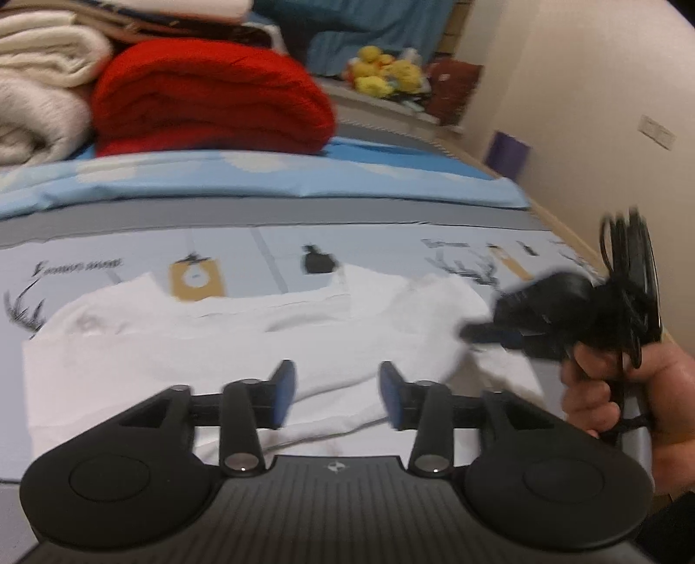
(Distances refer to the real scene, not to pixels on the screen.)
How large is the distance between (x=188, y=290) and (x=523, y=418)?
335mm

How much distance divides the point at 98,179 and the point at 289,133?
1.436ft

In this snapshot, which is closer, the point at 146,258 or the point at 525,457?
the point at 525,457

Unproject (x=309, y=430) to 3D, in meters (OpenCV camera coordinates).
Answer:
(-0.024, 0.112, 0.242)

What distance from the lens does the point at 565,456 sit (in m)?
0.052

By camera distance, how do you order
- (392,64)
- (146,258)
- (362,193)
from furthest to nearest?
(392,64) → (362,193) → (146,258)

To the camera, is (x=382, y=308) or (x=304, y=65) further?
(x=304, y=65)

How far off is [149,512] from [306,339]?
11.22 inches

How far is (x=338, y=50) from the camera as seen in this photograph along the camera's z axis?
1570 millimetres

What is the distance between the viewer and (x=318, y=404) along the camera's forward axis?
0.271 meters

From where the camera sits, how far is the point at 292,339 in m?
0.320

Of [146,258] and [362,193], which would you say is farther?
[362,193]

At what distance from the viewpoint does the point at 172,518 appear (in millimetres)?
40

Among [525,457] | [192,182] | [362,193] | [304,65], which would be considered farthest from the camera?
[304,65]

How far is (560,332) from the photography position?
19.7cm

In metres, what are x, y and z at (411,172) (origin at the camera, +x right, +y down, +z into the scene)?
(0.196, -0.316, 0.826)

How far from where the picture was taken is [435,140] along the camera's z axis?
4.875 ft

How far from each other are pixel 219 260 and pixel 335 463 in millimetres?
362

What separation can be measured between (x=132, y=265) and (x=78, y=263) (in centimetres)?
7.7

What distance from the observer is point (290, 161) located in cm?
65.2

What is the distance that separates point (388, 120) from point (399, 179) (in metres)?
0.771

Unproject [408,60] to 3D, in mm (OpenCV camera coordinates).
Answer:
(410, -1348, 1525)

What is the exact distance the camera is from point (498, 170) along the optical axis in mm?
1387
